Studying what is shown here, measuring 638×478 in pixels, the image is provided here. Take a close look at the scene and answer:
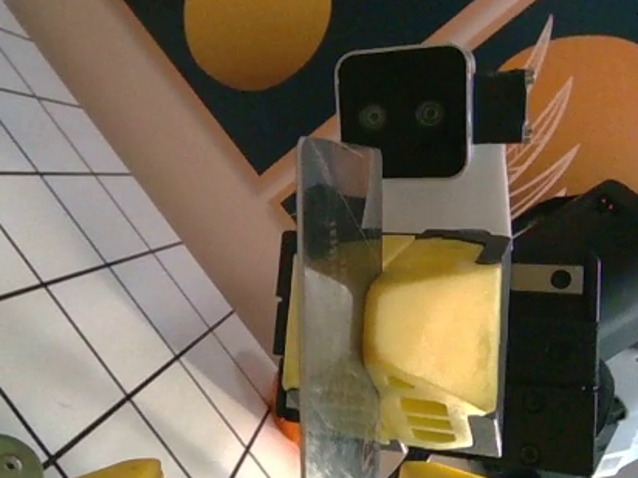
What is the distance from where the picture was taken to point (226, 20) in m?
0.738

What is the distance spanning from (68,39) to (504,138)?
70.7 centimetres

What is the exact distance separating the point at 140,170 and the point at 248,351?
0.891 feet

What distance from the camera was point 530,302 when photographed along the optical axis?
0.198m

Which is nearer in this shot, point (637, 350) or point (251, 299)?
point (637, 350)

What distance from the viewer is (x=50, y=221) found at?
1.574 feet

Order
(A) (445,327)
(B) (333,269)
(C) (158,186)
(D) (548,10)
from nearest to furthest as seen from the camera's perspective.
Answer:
(B) (333,269) < (A) (445,327) < (D) (548,10) < (C) (158,186)

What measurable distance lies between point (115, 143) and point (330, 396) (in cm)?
72.2

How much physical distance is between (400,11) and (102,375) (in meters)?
0.524

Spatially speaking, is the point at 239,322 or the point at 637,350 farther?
the point at 239,322

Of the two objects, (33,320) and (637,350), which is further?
(33,320)

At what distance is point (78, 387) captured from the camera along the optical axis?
14.92 inches

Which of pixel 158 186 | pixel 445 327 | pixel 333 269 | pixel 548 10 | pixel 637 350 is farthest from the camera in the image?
pixel 158 186

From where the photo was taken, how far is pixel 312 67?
73.3 cm

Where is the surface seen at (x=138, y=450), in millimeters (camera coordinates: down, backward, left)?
(140, -388, 119)

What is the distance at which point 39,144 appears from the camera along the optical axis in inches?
21.69

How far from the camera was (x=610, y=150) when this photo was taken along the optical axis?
69.2 centimetres

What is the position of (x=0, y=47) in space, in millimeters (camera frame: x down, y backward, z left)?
(-200, -617, 330)

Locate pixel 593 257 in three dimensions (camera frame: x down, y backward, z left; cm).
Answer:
(0.6, -19.7, -8.5)

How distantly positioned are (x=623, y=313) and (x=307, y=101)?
0.535m

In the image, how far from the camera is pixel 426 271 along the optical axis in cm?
13.1

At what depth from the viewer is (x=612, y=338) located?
268 mm

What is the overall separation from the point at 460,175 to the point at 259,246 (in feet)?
1.845
